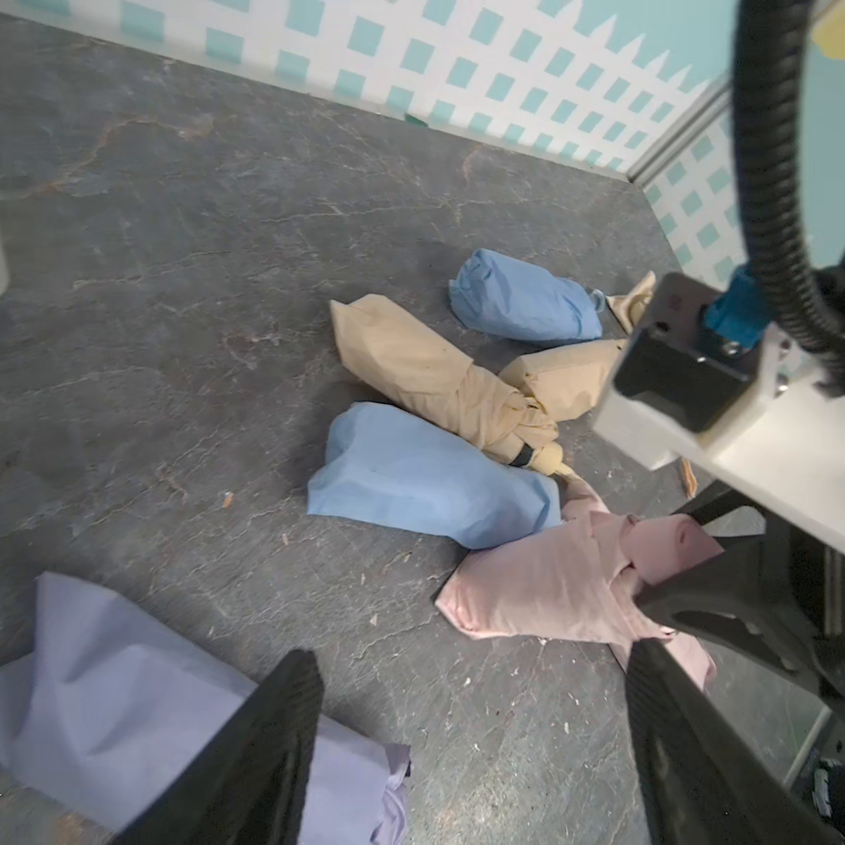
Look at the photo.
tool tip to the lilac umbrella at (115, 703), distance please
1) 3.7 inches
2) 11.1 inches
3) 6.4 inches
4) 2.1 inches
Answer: 3
